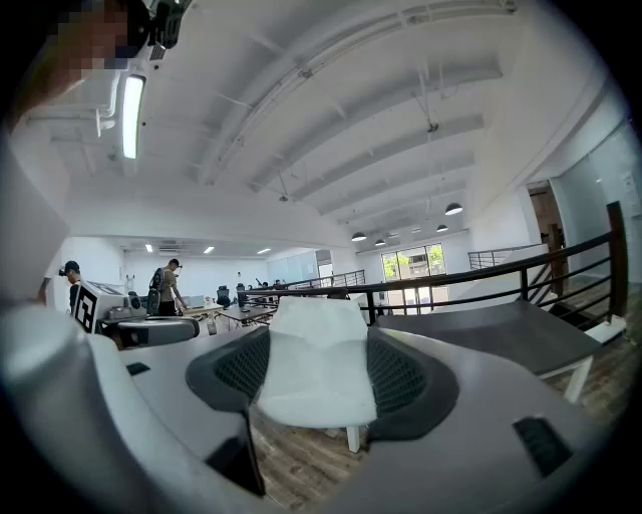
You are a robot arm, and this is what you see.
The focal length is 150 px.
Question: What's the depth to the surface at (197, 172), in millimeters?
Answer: In camera coordinates, the surface at (197, 172) has a depth of 2529 mm.

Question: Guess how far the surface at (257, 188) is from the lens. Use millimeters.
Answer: Measured from the camera, the surface at (257, 188) is 3735 mm away.

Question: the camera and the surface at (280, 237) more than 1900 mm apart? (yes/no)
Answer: yes

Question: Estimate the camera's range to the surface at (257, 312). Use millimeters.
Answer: The surface at (257, 312) sits 2058 mm from the camera.

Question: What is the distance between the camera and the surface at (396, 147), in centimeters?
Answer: Measured from the camera, the surface at (396, 147) is 291.4 cm away.

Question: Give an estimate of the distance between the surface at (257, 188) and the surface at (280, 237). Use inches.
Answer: The distance of the surface at (257, 188) from the surface at (280, 237) is about 61.2 in.

